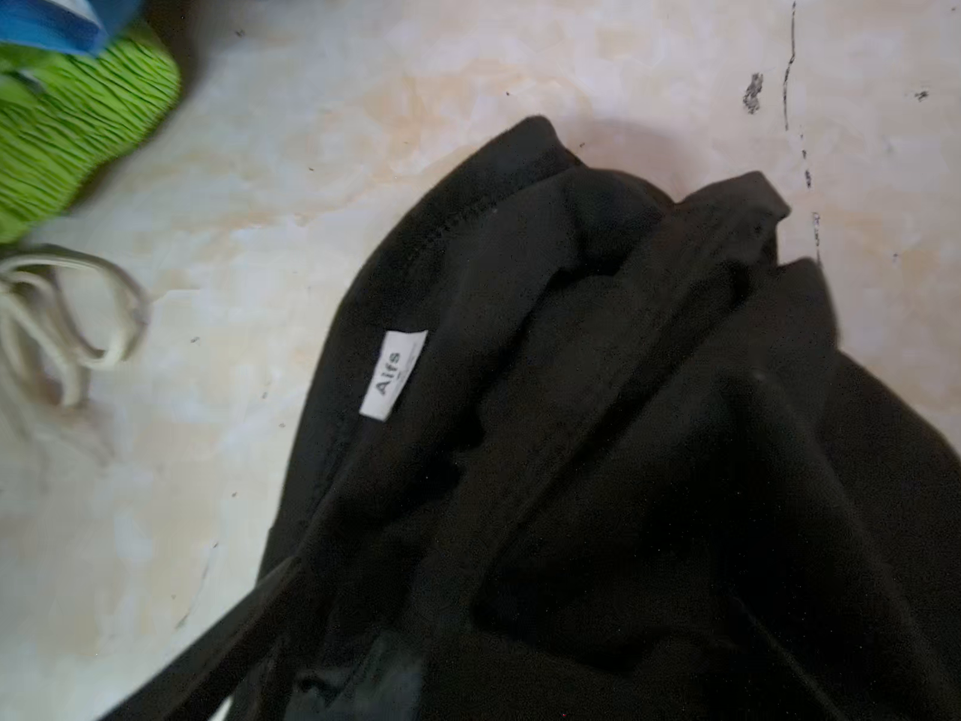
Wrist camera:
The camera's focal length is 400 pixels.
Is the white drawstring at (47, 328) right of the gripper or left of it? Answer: Looks like left.
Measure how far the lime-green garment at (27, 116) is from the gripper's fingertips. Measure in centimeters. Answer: I'd put it at 26.6cm.
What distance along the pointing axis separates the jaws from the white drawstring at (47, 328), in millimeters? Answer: Something like 116mm.
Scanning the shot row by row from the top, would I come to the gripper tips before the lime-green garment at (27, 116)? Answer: No.
